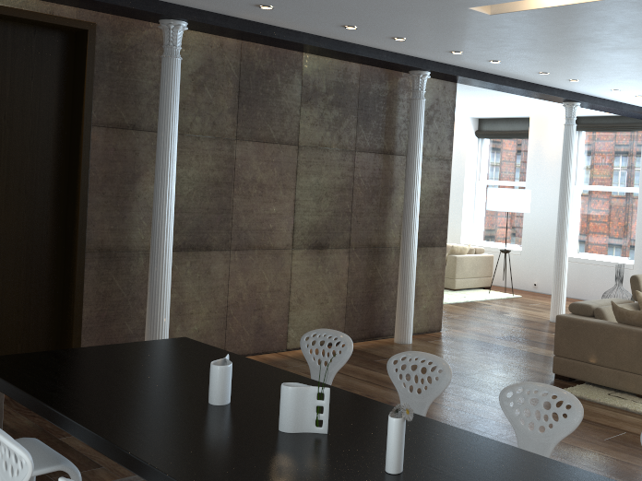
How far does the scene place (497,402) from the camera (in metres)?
6.51

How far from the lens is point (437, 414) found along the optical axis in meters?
6.10

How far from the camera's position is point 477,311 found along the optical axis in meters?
11.2

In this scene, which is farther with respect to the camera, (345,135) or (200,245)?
(345,135)

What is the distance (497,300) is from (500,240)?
2468mm

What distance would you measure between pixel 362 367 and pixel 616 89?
4.89m

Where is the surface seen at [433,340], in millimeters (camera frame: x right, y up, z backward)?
(1243, -1098, -8973)

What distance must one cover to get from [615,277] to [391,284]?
448cm

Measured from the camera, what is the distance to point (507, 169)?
47.7 ft

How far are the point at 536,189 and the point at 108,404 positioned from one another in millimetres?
11303

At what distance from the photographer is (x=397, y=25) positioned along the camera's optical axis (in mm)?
6641

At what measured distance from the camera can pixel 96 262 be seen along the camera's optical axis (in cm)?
668

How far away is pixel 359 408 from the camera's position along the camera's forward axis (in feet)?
11.5

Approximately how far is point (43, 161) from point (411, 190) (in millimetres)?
3738

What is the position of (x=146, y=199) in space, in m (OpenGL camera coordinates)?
(-1.45, 0.34, -6.91)

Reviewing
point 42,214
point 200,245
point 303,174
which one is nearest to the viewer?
point 42,214

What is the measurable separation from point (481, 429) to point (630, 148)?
8405mm

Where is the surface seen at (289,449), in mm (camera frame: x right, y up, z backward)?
(-110, -737, -2936)

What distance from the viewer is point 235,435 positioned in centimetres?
307

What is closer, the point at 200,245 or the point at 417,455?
the point at 417,455

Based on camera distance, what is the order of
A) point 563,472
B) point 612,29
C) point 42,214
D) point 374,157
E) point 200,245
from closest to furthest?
point 563,472, point 612,29, point 42,214, point 200,245, point 374,157

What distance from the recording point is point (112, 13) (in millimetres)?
6457

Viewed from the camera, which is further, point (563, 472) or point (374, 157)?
point (374, 157)
